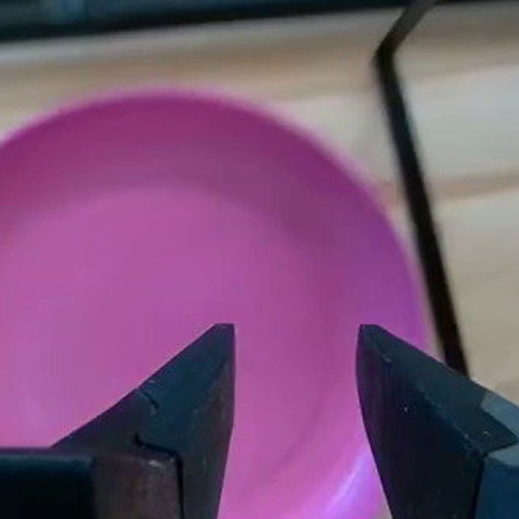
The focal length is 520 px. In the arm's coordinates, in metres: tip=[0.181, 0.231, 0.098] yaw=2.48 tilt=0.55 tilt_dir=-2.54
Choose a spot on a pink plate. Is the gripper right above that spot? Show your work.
Pink plate: pixel (158, 216)
Where the gripper would land: (234, 348)
Error right in the picture ~ -0.032 m
Error up in the picture ~ 0.055 m
Picture right, in the arm's axes = (cos(yaw), sin(yaw)) = (cos(2.48), sin(2.48)) = (-0.789, 0.614)
Picture up, in the arm's axes = (-sin(yaw), cos(yaw)) = (-0.614, -0.789)
Move = error right * picture right + error up * picture up = -0.032 * (-0.789, 0.614) + 0.055 * (-0.614, -0.789) = (-0.009, -0.063) m
New position = tip + move = (0.181, 0.231) + (-0.009, -0.063) = (0.172, 0.168) m
Length of the move = sqrt((-0.009)**2 + (-0.063)**2) = 0.064 m
Lined up (within 0.02 m)? 0.064 >= 0.02, so no
